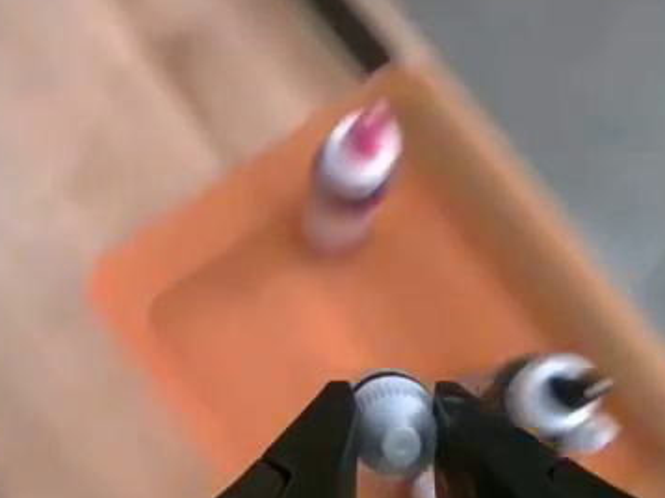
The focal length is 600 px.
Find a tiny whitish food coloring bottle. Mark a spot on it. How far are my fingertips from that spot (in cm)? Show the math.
Where the fingertips would meet: at (397, 404), depth ≈ 10.9 cm
Tiny whitish food coloring bottle: at (357, 158), depth ≈ 22.5 cm
Ahead = object depth - fingertip depth = 22.5 - 10.9 = 11.6 cm
Right of the fingertips ≈ -0.4 cm
Down from the fingertips ≈ -7.2 cm
Total distance = sqrt(ahead^2 + right^2 + down^2) = sqrt(11.6^2 + (-0.4)^2 + (-7.2)^2) = 13.7 cm
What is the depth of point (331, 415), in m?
0.089
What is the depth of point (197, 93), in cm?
32.6
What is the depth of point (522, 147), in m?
1.110
